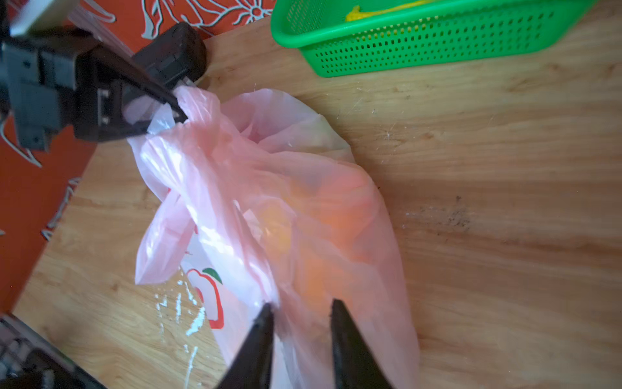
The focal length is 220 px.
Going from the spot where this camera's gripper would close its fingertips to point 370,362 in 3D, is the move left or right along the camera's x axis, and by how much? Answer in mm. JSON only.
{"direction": "right", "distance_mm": 19}

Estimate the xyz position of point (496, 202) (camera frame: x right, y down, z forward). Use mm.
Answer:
(190, 11, 216)

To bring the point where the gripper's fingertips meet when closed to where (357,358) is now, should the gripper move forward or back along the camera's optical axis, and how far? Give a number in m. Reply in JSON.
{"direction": "back", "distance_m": 0.030}

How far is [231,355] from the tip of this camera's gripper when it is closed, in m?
0.146

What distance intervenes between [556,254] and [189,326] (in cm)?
41.8

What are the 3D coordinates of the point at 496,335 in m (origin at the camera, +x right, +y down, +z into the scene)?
(0.162, 0.114, 0.184)

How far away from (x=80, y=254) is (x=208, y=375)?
1.456ft

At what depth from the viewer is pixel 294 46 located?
0.931 feet

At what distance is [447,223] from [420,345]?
4.43 inches

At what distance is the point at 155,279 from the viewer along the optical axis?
183 millimetres

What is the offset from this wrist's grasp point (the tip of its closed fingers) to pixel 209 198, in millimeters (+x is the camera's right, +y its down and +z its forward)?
(-52, -47, 21)

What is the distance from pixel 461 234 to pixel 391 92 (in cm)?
19.5

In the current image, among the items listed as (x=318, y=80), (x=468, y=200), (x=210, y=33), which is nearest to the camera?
(x=468, y=200)

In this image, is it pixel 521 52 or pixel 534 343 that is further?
pixel 521 52

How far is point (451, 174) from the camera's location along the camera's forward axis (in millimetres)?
241

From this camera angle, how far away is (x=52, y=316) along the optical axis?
0.446 m

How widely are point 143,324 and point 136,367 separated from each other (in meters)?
0.053

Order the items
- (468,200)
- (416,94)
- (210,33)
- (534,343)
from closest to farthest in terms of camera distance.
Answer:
(534,343), (468,200), (416,94), (210,33)

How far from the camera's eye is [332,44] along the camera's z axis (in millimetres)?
287

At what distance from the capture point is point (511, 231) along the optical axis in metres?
0.204

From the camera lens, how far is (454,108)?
26.5cm

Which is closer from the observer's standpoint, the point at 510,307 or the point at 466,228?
the point at 510,307

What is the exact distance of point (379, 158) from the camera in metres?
0.281

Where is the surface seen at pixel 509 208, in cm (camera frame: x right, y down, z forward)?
(19.8, 1.6, 21.0)

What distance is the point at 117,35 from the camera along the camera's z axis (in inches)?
26.93

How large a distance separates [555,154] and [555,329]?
14.7cm

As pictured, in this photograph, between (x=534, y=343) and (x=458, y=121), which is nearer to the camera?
(x=534, y=343)
